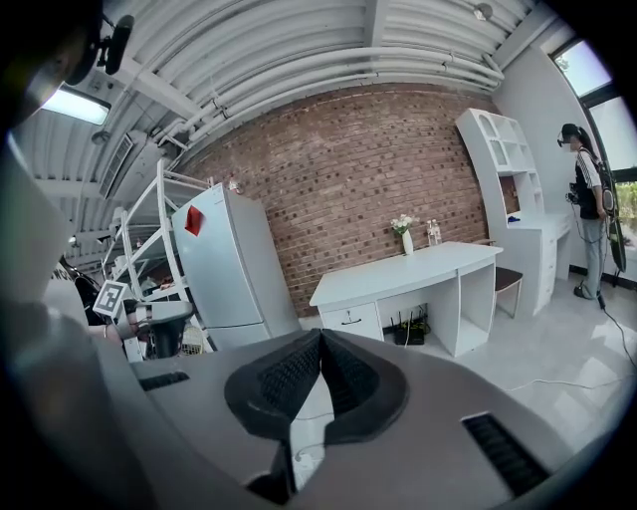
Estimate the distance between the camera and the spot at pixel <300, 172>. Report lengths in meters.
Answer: 1.23 meters
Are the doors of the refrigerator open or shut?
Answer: The refrigerator's doors are shut.
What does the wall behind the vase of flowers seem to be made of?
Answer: It seems to be made of brick.
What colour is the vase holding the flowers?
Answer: The vase is white.
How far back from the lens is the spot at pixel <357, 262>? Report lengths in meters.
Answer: 1.30 meters
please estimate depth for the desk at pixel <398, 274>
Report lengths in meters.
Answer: 0.84 meters
